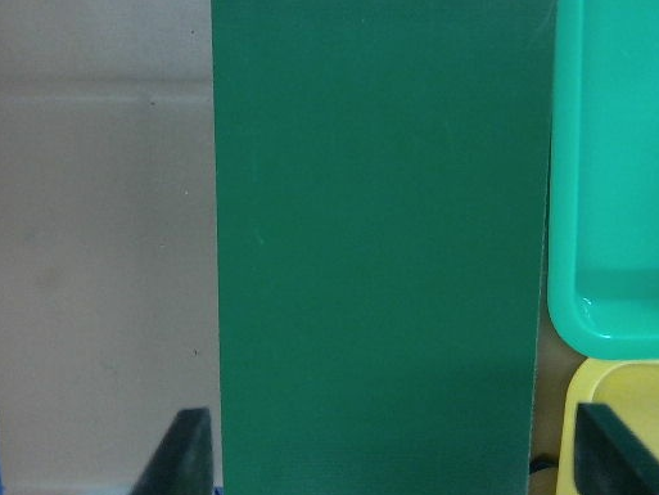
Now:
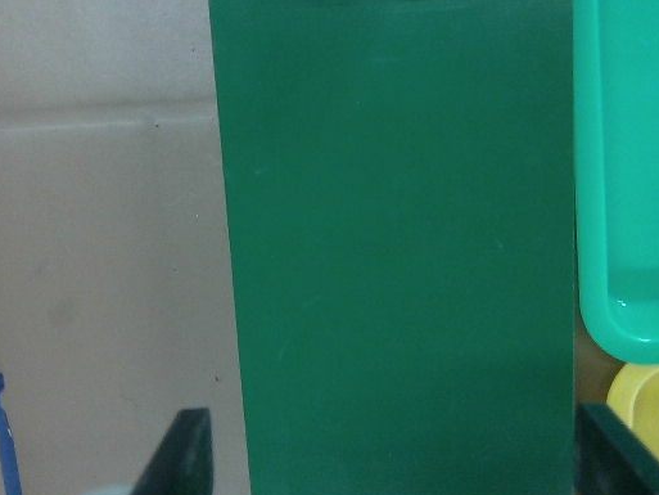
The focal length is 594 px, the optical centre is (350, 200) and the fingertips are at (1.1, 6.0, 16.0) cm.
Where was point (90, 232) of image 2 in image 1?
[81, 202]
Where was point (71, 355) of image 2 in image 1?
[54, 321]
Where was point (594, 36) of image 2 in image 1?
[576, 45]
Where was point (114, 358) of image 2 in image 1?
[97, 326]
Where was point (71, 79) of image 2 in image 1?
[70, 52]
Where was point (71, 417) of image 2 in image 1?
[51, 382]
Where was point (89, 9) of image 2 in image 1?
out of view
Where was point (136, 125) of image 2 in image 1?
[132, 101]
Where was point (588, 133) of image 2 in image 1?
[566, 135]
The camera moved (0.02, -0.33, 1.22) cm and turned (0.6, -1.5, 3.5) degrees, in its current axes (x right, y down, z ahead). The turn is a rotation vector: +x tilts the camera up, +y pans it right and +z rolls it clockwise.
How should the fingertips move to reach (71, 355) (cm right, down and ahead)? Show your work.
Match in image 1: (54, 321)
Lens distortion: small, but the point shifts too little to triangulate reliably
Depth ≈ 34.0 cm
Right of the camera = (x − centre x) × depth / focal length = (71 − 350) × 34.0 / 594 = -16.0 cm
Down from the camera = (y − centre y) × depth / focal length = (355 − 200) × 34.0 / 594 = 8.9 cm
Offset = (right, down, depth) − fingertips = (-16.0, 8.9, 34.0) − (1.1, 6.0, 16.0) = (-17.1, 2.9, 18.0) cm
Between the fingers? no
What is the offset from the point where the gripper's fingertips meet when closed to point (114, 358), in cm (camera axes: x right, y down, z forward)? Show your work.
Match in image 1: (97, 326)
Lens distortion: small, but the point shifts too little to triangulate reliably
Depth ≈ 34.0 cm
Right of the camera = (x − centre x) × depth / focal length = (114 − 350) × 34.0 / 594 = -13.5 cm
Down from the camera = (y − centre y) × depth / focal length = (358 − 200) × 34.0 / 594 = 9.0 cm
Offset = (right, down, depth) − fingertips = (-13.5, 9.0, 34.0) − (1.1, 6.0, 16.0) = (-14.6, 3.0, 18.0) cm
Between the fingers? no
